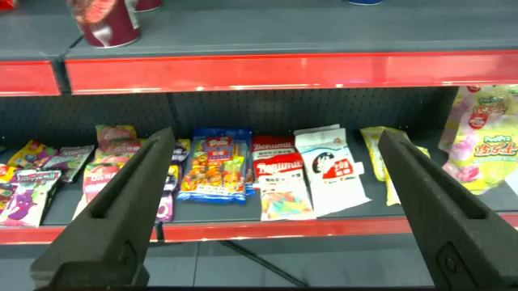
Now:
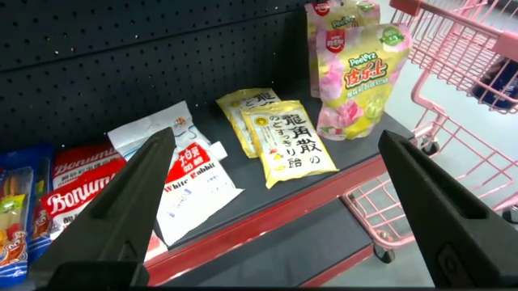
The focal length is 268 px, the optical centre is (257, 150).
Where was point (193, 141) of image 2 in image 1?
[345, 157]
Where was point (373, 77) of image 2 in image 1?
[502, 153]
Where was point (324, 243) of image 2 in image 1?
[404, 266]
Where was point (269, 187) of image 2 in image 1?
[388, 204]
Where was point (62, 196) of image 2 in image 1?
[265, 165]
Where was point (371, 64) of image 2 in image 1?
[503, 144]
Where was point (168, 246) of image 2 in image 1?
[317, 216]
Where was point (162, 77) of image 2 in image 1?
[333, 106]
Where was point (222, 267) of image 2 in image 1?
[317, 249]
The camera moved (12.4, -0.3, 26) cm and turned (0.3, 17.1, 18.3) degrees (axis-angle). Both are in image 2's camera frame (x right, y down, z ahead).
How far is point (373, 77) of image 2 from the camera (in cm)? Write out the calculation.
Same point in image 1: (502, 153)
Lens distortion: small
Corrected for the turn = (502, 153) rotated by (-0.3, -17.1, -18.3) degrees = (376, 102)
Disparity in y = 102 - 77 = 25 px
Pixels from centre = 102 - 150 = -48 px
Depth = (focal length × move down - pixels from centre × move ahead) / disparity = (268 × (-0.3) - (-48) × 26) / 25 = (-80.4 - (-1248)) / 25 = 1167.6 / 25 = 46.7 cm
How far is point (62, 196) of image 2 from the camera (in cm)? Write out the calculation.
Same point in image 1: (265, 165)
Lens distortion: small
Corrected for the turn = (265, 165) rotated by (-0.3, -17.1, -18.3) degrees = (189, 177)
Disparity in x = 189 - 62 = 127 px
Pixels from centre = 189 - 257 = -68 px
Depth = (focal length × move right - pixels from centre × move ahead) / disparity = (268 × 12.4 - (-68) × 26) / 127 = (3323.2 - (-1768)) / 127 = 5091.2 / 127 = 40.1 cm
